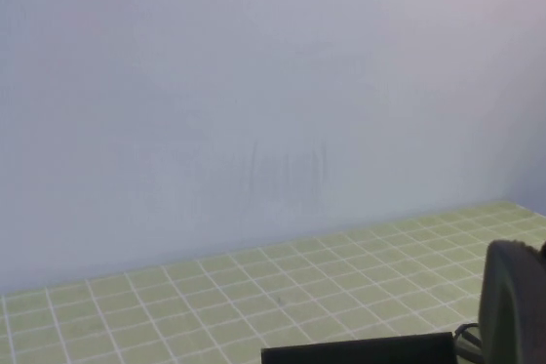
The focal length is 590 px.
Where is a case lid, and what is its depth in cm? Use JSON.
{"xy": [360, 362], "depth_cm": 48.3}
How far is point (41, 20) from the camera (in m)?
0.658
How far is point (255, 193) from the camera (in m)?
0.855
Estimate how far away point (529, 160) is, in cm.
107.8
